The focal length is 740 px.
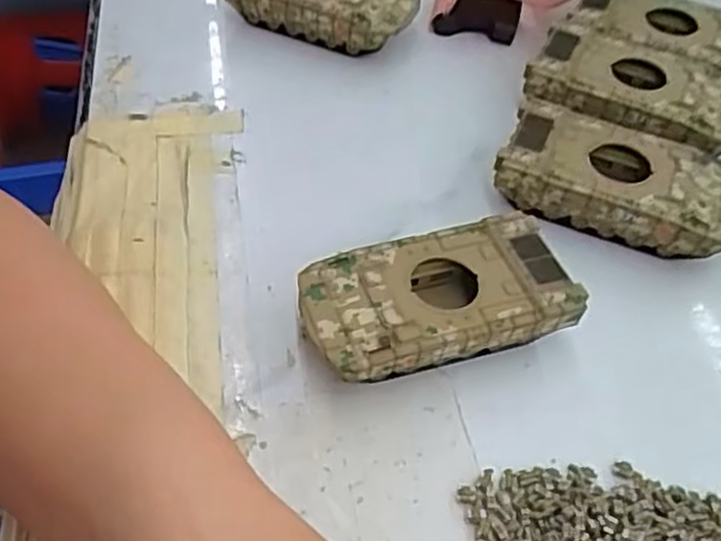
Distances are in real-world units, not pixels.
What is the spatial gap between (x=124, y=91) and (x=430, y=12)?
16.9 centimetres

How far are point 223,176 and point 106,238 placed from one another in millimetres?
66

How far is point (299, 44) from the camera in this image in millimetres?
412

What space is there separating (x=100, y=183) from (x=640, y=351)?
0.778ft

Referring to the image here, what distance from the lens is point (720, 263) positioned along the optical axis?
1.092 feet

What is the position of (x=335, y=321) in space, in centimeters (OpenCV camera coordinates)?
(-1.1, 1.9, 26.5)

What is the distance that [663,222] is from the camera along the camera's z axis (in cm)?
31.4

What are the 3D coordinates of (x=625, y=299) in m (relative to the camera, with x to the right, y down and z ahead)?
(0.103, 0.013, 0.313)

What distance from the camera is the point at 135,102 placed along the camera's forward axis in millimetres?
363

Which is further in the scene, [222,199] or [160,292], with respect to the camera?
[222,199]

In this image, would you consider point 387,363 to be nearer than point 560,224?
Yes

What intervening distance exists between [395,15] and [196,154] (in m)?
0.128

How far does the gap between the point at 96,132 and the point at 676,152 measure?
0.841 feet

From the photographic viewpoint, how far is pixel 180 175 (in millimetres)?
334

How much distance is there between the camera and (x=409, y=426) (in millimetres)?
264

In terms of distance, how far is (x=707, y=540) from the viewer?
24.4cm

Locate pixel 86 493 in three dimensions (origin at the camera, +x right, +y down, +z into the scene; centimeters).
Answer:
(-6.0, 4.9, 15.0)

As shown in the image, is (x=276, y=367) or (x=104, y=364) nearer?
(x=104, y=364)

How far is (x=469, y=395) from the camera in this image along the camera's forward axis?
0.277 m

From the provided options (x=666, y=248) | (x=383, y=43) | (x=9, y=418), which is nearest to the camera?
(x=9, y=418)

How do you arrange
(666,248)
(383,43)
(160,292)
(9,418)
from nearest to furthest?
(9,418) → (160,292) → (666,248) → (383,43)

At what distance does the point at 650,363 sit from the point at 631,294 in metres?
0.031

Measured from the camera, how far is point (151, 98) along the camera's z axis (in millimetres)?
366
